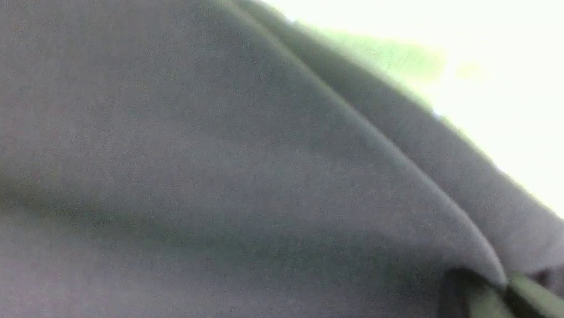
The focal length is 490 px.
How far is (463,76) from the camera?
14.0 cm

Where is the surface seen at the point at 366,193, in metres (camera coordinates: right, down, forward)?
(0.022, 0.009, 0.130)

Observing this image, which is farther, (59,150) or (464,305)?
(59,150)

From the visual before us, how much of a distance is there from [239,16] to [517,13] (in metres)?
0.08

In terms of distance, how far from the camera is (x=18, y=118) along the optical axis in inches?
5.48

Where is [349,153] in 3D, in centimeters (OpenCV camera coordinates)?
(1.8, -0.1, 13.2)

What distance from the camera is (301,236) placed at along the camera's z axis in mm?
137

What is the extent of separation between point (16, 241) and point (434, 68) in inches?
5.14

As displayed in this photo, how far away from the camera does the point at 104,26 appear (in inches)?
5.26

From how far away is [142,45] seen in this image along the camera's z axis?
0.13 m

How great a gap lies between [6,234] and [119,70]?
59 mm

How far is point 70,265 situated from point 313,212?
7.5cm

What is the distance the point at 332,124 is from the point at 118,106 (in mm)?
58

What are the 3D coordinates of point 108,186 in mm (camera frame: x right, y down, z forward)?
(-49, 8, 143)

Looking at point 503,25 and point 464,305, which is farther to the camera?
point 503,25

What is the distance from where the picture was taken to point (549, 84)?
14.1cm

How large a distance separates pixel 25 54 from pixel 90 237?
5.3cm

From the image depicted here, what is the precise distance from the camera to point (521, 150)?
148 millimetres

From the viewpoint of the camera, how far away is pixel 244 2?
0.14 m

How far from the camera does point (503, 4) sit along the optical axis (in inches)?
5.28
